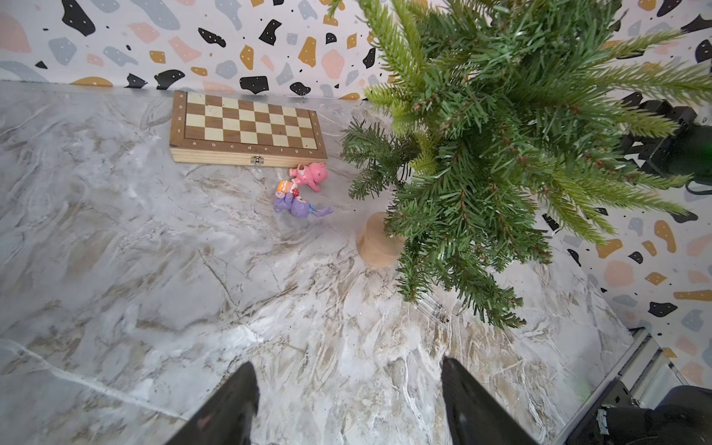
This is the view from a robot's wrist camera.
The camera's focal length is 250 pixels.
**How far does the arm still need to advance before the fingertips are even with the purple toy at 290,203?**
Roughly 29.9 centimetres.

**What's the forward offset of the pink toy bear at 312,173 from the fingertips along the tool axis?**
Looks like 36.5 centimetres.

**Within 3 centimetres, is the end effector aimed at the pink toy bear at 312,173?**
No.

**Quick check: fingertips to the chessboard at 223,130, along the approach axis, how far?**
Approx. 36.5 centimetres.

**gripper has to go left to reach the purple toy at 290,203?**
Yes.

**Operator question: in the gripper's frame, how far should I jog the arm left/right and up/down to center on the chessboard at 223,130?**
It's 20.6 centimetres left and 4.3 centimetres up in the gripper's frame.

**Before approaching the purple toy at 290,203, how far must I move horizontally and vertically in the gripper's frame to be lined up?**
In gripper coordinates, pointing the fingers straight at the purple toy at 290,203 calls for a shift of 9.4 centimetres left and 4.9 centimetres down.

